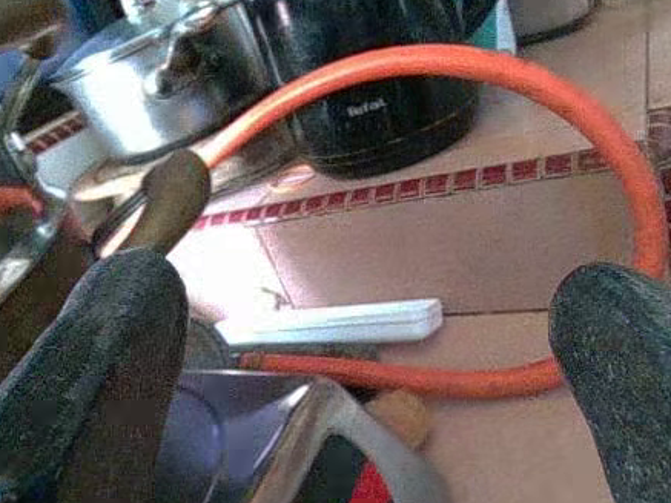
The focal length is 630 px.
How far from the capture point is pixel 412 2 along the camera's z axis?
1.399ft

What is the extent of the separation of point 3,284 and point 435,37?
0.343 meters

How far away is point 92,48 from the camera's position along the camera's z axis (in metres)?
0.541

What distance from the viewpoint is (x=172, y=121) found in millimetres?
539

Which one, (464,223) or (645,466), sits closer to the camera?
(645,466)

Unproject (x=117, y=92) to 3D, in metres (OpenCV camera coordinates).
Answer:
(-0.189, -0.137, 0.532)

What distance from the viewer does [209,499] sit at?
0.798ft

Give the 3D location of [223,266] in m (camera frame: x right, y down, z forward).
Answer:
(-0.096, 0.014, 0.527)

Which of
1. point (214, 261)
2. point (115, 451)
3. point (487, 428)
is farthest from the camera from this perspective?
point (214, 261)

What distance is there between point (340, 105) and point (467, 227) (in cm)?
12.3

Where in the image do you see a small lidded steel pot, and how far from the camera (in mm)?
(151, 77), 521 mm

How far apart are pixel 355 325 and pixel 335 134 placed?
14.2 cm

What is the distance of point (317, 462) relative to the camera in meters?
0.256

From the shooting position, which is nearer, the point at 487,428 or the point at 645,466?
the point at 645,466

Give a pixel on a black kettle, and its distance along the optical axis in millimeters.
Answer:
[358, 9], 415 millimeters

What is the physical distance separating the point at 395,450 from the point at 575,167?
20.4cm

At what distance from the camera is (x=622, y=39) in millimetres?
537

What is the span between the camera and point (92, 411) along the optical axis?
6.4 centimetres

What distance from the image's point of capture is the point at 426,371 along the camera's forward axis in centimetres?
37.3
